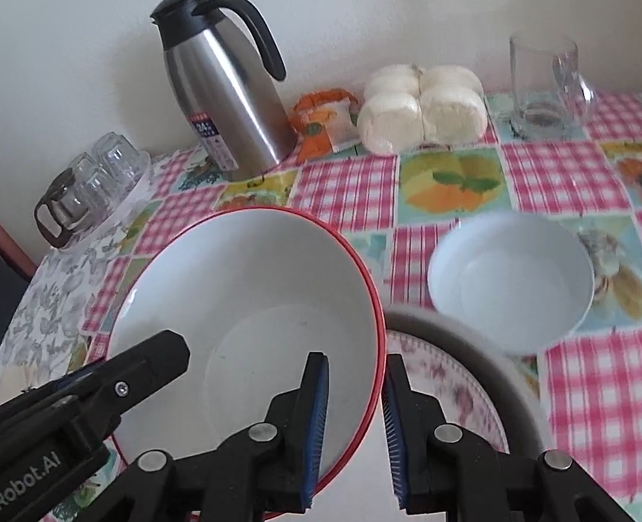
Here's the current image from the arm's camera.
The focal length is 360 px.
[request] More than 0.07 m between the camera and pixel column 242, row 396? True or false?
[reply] True.
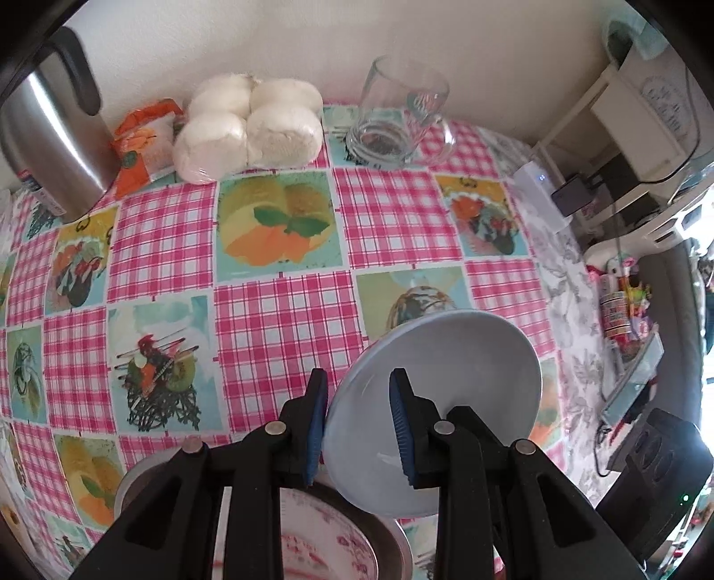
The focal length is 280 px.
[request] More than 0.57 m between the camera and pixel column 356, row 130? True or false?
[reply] False.
